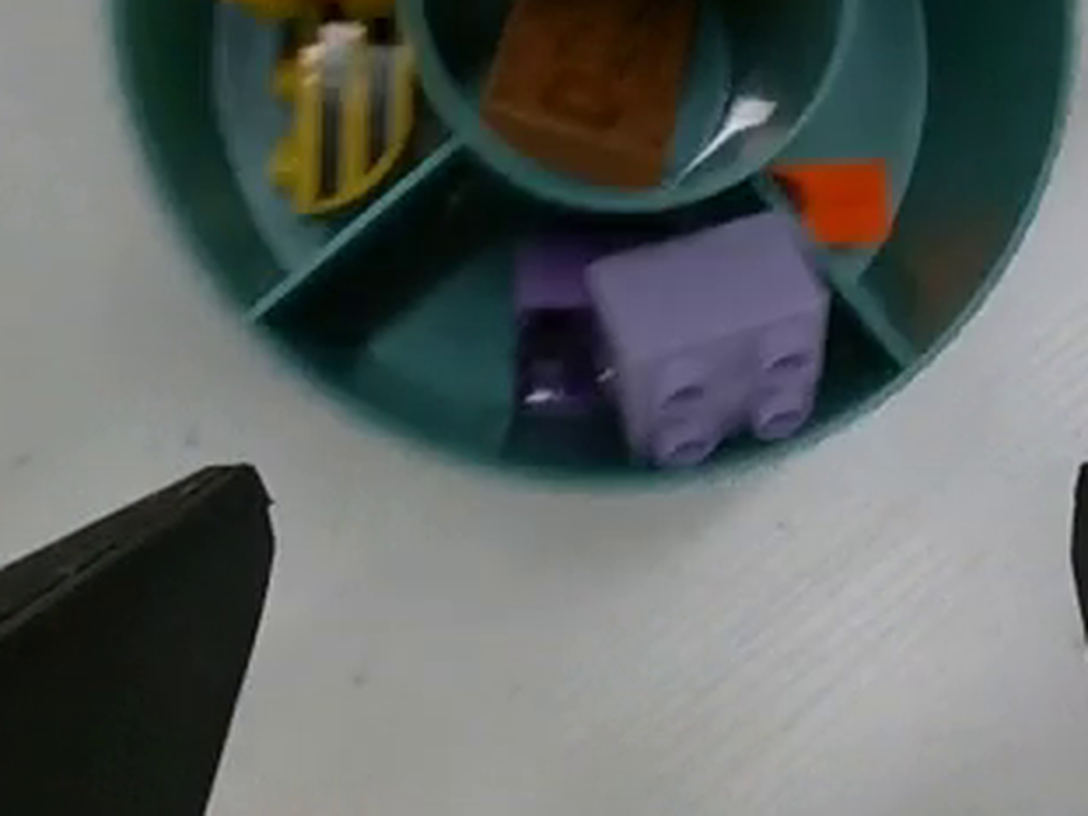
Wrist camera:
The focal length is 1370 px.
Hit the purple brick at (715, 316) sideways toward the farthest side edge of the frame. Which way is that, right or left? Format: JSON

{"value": "left"}

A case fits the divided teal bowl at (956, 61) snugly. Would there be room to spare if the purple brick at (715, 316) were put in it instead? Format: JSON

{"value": "yes"}

